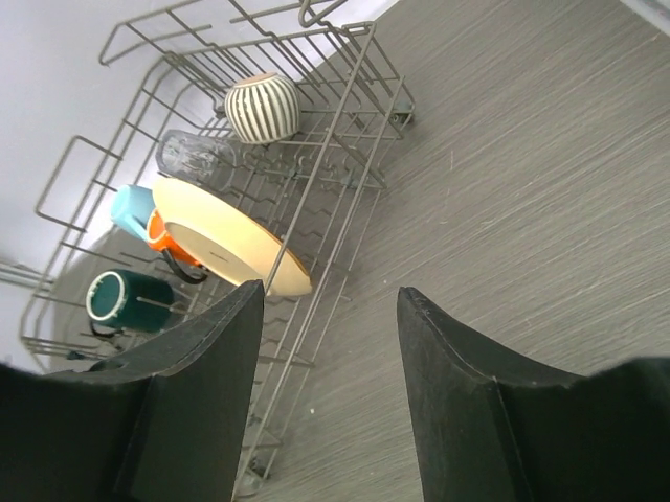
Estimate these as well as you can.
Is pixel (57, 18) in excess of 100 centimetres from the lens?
Nope

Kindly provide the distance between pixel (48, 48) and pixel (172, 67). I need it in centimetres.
About 16.6 centimetres

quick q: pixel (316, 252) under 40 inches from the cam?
Yep

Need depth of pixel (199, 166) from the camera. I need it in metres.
About 0.583 metres

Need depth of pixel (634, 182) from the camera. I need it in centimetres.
About 37.6 centimetres

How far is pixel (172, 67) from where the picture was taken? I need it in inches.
About 26.0 inches

